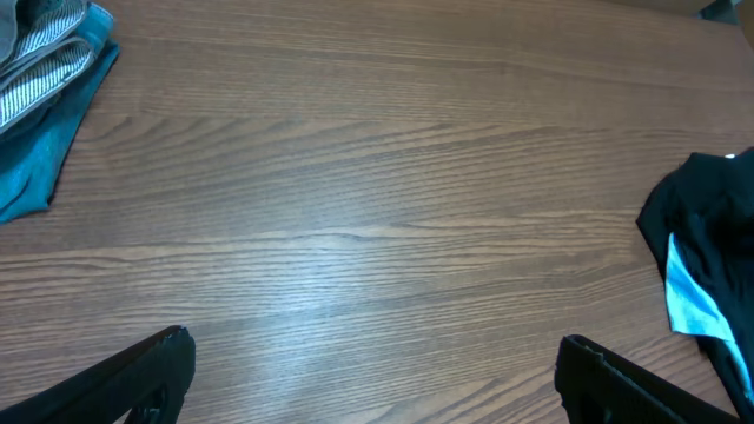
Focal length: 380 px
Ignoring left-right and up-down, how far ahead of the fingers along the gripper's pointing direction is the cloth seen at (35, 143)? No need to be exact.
21 cm
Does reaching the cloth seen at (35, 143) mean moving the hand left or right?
Left
